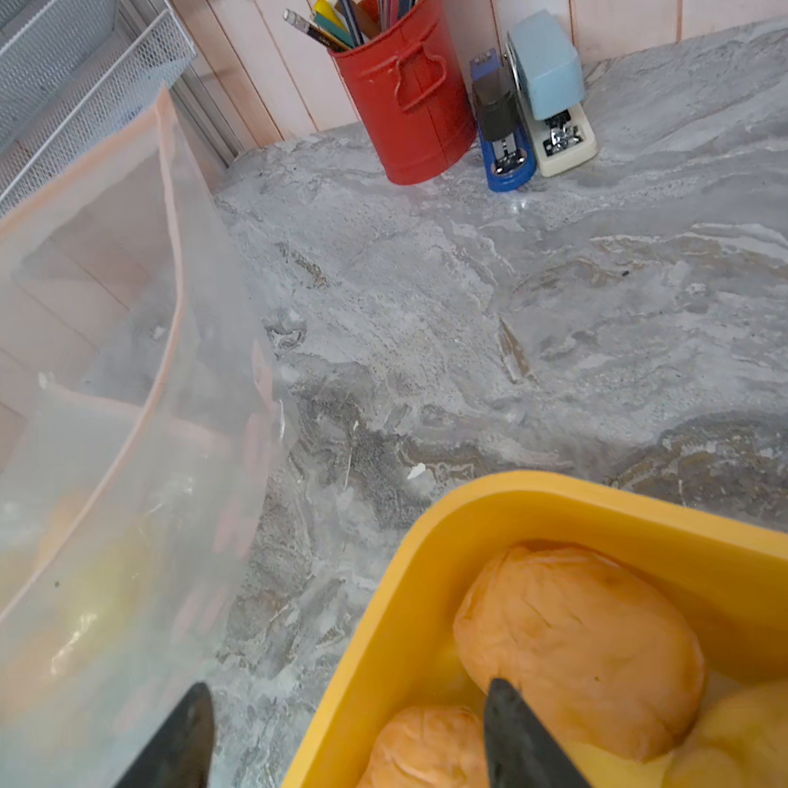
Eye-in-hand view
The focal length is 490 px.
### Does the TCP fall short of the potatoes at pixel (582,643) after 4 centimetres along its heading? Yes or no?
Yes.

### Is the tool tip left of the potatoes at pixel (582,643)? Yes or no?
Yes.

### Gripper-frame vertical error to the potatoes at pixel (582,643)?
Down: 4.8 centimetres.

